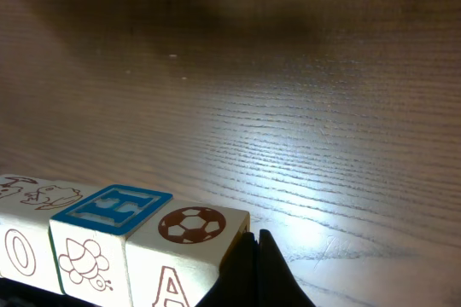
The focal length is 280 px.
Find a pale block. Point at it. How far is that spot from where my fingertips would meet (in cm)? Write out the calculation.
Where the fingertips would meet: pixel (247, 254), depth ~ 9.5 cm
Pale block: pixel (37, 197), depth ~ 11.4 cm
Ahead = object depth - fingertip depth = 11.4 - 9.5 = 1.9 cm
Right of the fingertips ~ -8.7 cm
Down from the fingertips ~ -1.6 cm
Straight-line distance = sqrt(ahead**2 + right**2 + down**2) = sqrt(1.9**2 + (-8.7)**2 + (-1.6)**2) = 9.0 cm
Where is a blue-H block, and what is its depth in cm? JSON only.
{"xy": [111, 211], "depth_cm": 10.1}
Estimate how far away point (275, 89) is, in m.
0.189
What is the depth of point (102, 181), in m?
0.273
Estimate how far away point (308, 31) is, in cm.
17.0
